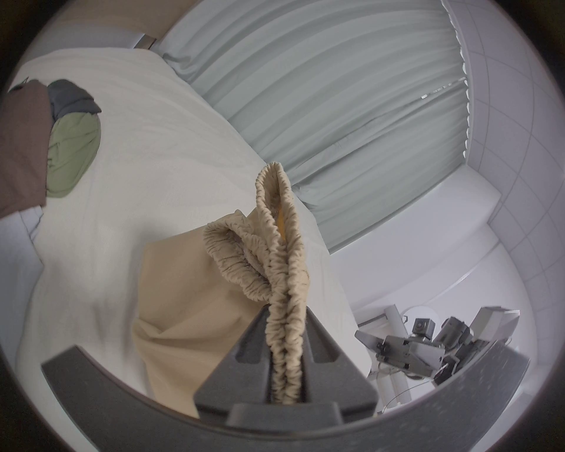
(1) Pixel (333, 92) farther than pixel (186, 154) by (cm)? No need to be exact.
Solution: Approx. 47 cm.
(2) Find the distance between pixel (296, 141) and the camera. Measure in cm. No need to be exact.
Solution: Approx. 109 cm.
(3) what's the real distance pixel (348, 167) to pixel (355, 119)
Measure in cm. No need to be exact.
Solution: Approx. 43 cm.
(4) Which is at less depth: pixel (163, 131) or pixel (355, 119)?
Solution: Pixel (163, 131).
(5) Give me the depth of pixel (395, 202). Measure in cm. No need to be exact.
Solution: Approx. 166 cm.
